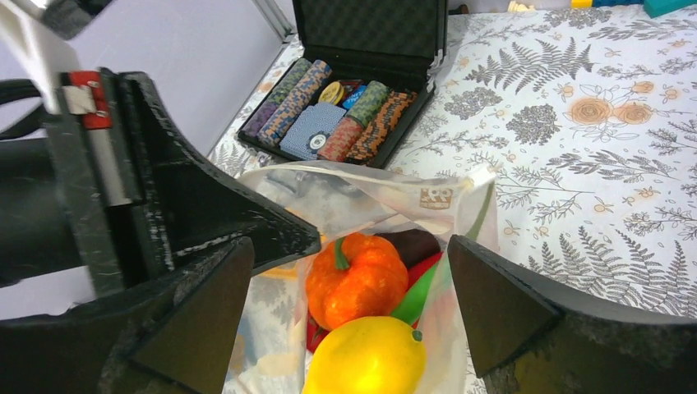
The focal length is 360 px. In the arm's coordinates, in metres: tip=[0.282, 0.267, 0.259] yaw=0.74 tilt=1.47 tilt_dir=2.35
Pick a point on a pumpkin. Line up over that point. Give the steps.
Pumpkin: at (357, 281)
Going straight down, the gripper lands at: (465, 352)
Offset right in the picture ≈ -0.042 m
Offset up in the picture ≈ 0.025 m
Picture right, in the arm's axes = (cos(yaw), sin(yaw)) = (cos(0.74), sin(0.74)) = (0.738, 0.674)
Picture up, in the arm's axes = (-sin(yaw), cos(yaw)) = (-0.674, 0.738)
Move = offset right × picture right + offset up × picture up = -0.042 × (0.738, 0.674) + 0.025 × (-0.674, 0.738) = (-0.048, -0.010) m
Goal = tip + move = (0.282, 0.267) + (-0.048, -0.010) = (0.234, 0.257) m
Length of the move = √((-0.048)² + (-0.010)²) = 0.049 m
Lined up before the move (within 0.02 m)? 0.049 ≥ 0.02, so no
